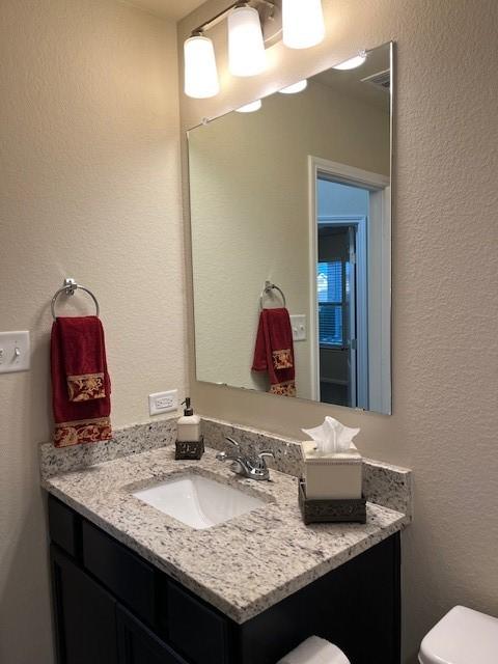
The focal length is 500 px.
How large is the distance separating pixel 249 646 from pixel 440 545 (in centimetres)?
50

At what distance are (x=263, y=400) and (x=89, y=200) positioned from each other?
815 millimetres

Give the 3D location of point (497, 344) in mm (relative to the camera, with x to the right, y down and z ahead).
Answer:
(502, 26, 1016)

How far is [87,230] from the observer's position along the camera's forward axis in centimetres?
154

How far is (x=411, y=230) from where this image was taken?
114cm

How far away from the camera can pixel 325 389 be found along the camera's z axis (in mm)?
1369

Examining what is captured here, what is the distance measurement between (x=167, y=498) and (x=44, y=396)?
1.54 feet

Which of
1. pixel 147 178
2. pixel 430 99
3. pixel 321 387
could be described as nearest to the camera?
pixel 430 99

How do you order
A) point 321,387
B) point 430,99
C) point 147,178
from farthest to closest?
point 147,178, point 321,387, point 430,99

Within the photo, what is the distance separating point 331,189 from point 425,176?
28 cm

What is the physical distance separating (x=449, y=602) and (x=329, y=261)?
86 cm

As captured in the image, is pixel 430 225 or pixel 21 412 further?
pixel 21 412

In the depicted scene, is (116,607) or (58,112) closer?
(116,607)

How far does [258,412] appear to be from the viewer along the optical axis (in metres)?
1.57

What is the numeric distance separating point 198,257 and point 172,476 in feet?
2.42

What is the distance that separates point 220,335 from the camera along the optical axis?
171cm

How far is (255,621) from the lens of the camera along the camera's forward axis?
0.91 meters

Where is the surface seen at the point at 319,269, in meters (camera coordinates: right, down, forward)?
(0.19, -0.17, 1.37)

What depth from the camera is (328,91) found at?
131 cm

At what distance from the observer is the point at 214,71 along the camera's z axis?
1540 mm

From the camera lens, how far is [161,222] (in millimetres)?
1721

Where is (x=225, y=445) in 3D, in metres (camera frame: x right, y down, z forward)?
(-0.08, 0.38, 1.66)

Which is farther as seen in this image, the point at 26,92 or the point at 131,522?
the point at 26,92
